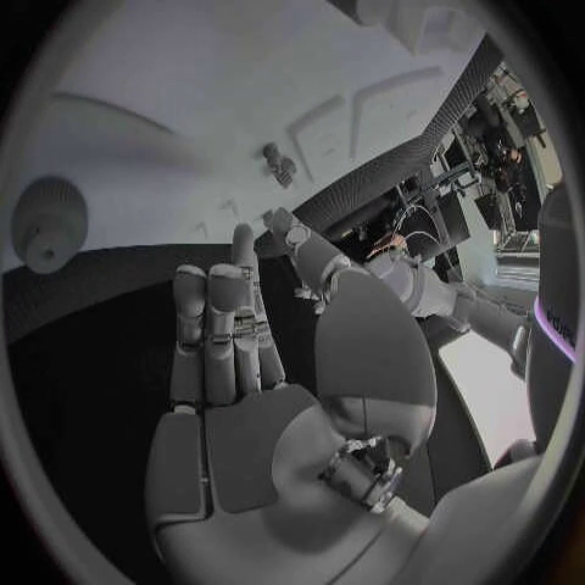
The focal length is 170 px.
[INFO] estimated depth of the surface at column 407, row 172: 38.5 cm.
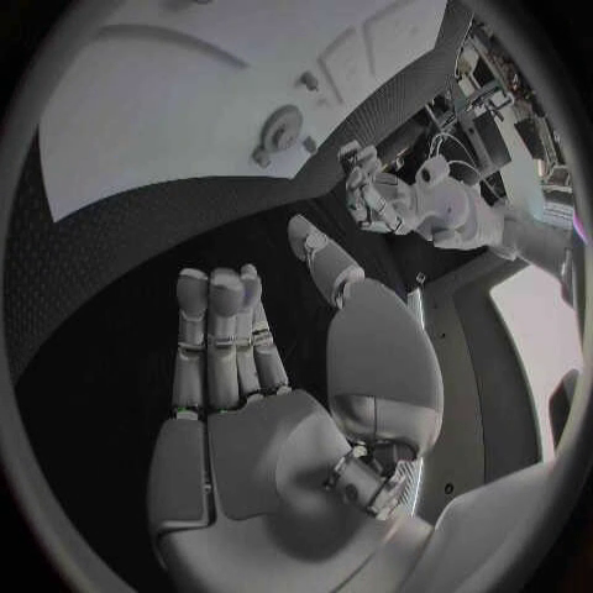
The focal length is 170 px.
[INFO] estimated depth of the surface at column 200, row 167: 14.7 cm.
